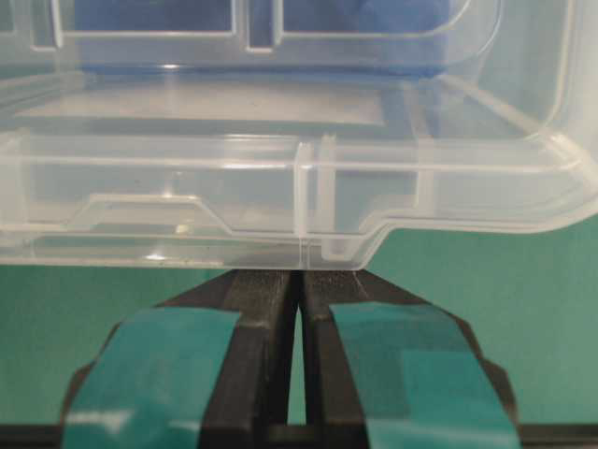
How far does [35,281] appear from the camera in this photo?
1.023 ft

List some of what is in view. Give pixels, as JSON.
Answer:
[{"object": "lid", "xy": [300, 202]}]
